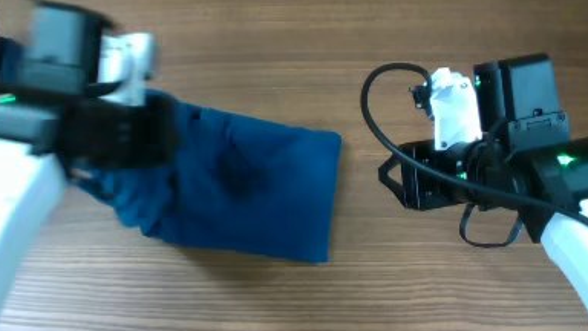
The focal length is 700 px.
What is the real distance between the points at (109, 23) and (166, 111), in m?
0.10
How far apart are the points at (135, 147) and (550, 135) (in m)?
0.36
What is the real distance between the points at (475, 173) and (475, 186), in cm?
1.6
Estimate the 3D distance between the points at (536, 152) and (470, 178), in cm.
11.1
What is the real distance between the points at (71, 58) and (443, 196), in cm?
36.9
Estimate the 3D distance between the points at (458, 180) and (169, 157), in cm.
27.1
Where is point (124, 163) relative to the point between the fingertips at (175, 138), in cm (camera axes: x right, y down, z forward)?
-3.8, 3.2, -9.0
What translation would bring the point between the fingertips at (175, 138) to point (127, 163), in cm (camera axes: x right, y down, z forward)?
-3.5, 3.2, -9.1
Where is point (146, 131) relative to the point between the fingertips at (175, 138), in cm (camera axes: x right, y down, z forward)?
-1.5, 0.2, -10.3
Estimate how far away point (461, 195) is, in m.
0.66
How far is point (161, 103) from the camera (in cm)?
66.0
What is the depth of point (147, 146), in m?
0.67
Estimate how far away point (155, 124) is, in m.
0.66
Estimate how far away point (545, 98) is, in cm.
56.6
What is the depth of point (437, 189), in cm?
67.9
